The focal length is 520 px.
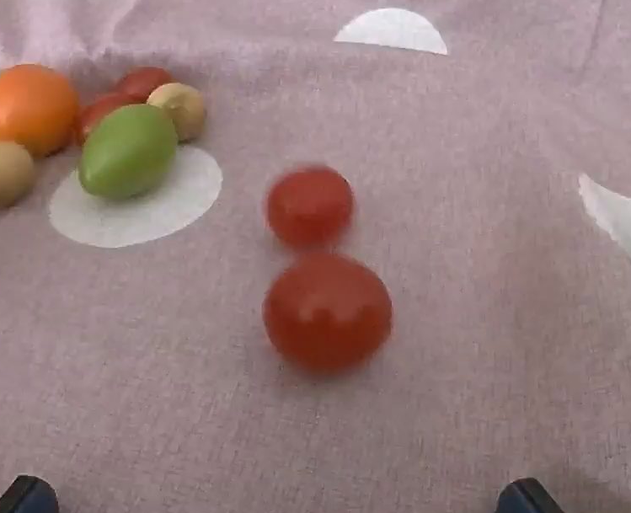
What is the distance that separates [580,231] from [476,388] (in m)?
0.06

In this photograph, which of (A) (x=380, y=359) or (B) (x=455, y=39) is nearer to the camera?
(A) (x=380, y=359)

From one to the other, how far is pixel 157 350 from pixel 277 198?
59mm

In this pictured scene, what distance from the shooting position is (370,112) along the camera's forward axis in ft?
0.74

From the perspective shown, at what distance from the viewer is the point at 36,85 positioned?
0.19 m

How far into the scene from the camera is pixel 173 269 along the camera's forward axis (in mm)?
159

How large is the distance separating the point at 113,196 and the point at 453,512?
14.6 cm

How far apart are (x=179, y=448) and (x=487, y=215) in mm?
124

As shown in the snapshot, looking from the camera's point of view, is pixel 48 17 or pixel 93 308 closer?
pixel 93 308

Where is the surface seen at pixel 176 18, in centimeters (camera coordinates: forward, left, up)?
(24.8, 7.0, 12.8)

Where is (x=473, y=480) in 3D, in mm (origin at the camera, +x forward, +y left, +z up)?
(108, -37, -50)

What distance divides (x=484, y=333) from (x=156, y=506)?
0.10 m

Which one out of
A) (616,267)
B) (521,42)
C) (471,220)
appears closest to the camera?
(616,267)

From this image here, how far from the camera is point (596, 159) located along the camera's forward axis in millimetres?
188

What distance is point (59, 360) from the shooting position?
12.9 cm

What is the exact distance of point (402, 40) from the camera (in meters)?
0.28

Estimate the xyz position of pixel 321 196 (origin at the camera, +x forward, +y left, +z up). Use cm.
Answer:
(15.9, -0.2, 1.8)

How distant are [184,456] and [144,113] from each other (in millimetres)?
124

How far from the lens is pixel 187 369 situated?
131 mm

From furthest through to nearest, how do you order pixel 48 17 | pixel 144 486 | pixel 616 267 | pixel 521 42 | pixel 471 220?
1. pixel 521 42
2. pixel 48 17
3. pixel 471 220
4. pixel 616 267
5. pixel 144 486

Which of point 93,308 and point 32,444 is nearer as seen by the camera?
point 32,444

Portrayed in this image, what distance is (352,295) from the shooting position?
12.1 centimetres

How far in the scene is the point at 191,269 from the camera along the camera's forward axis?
16.0 cm
